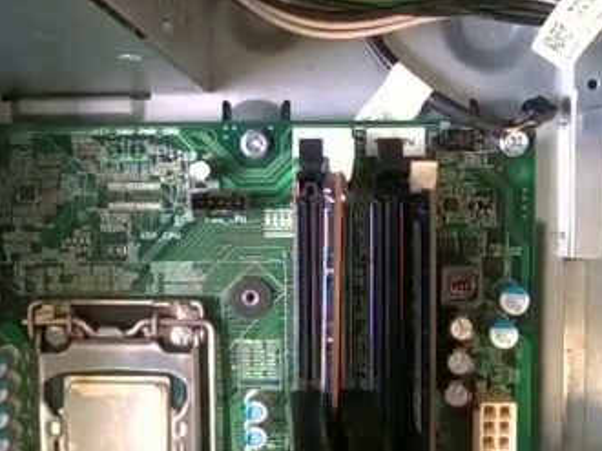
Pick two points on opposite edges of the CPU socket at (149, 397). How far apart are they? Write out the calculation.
True size: about 5.0 cm
Endpoints: (40, 407), (214, 392)
Apparent size = sqrt((214 - 40)^2 + (407 - 392)^2) = 175 px
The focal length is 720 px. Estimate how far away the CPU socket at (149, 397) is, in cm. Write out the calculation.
Depth = focal length * true size / apparent size = 720 * 5.0 / 175 = 20.6 cm
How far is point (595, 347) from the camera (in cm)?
22.0
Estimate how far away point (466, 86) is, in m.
0.210
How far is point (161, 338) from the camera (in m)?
0.203
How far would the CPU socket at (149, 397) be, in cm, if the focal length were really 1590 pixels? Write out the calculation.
Depth = focal length * true size / apparent size = 1590 * 5.0 / 175 = 45.4 cm
